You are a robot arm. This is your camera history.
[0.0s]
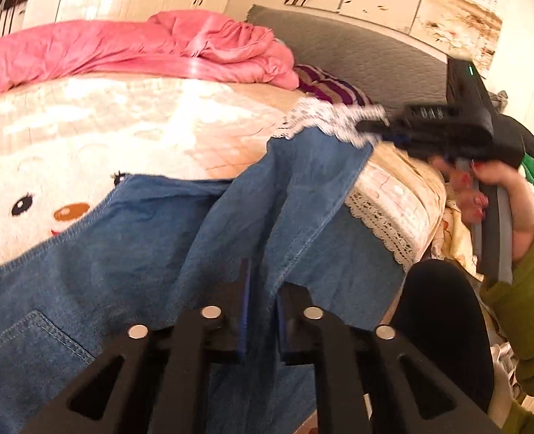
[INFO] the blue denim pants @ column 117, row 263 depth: 124 mm.
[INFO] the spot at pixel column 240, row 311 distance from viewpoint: 82 mm.
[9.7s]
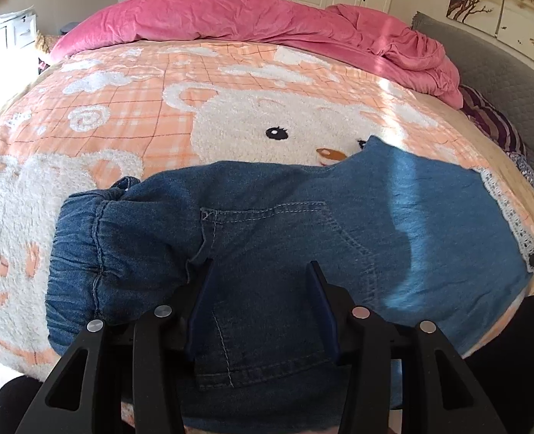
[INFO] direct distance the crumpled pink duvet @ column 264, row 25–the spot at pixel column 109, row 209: 823 mm.
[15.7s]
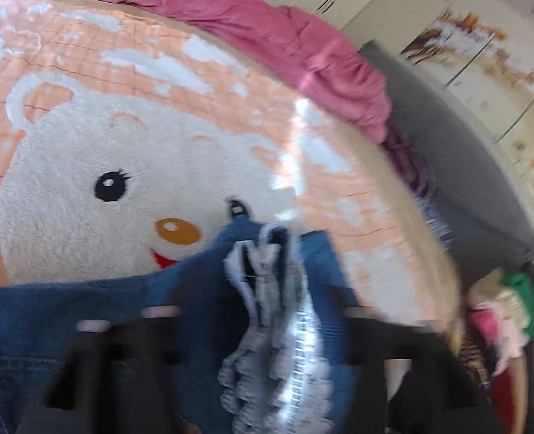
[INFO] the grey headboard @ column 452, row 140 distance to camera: 1075 mm.
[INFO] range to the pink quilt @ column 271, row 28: 579 mm.
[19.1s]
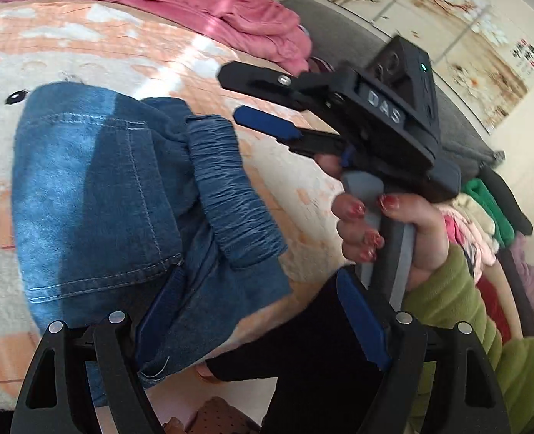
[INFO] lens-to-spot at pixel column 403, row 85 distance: 127 mm.
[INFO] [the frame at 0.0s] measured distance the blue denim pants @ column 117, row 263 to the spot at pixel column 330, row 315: 124 mm.
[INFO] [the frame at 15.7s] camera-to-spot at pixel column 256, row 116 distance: 343 mm.
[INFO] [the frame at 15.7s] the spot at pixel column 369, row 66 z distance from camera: 809 mm.
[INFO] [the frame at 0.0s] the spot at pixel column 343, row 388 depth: 45 mm.
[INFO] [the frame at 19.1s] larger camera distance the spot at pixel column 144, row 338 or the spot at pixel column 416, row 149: The spot at pixel column 416, row 149.
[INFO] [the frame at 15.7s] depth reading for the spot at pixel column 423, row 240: 641 mm.
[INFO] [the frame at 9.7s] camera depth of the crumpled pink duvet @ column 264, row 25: 601 mm.
